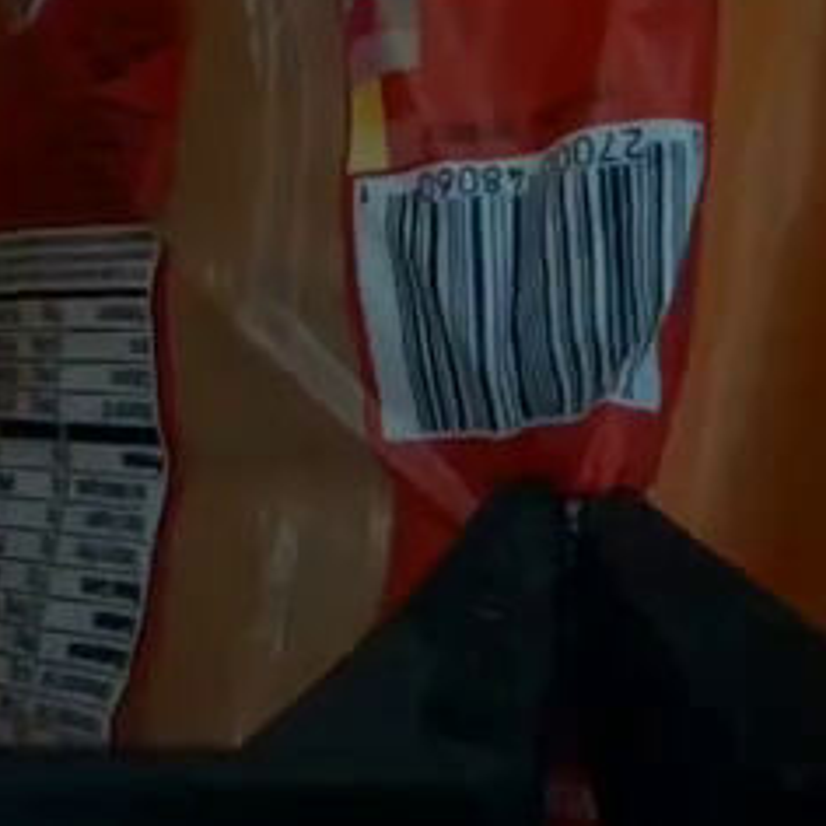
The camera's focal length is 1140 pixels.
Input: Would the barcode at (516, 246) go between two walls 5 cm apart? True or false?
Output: true
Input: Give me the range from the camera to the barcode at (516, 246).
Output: The depth is 10.8 cm.
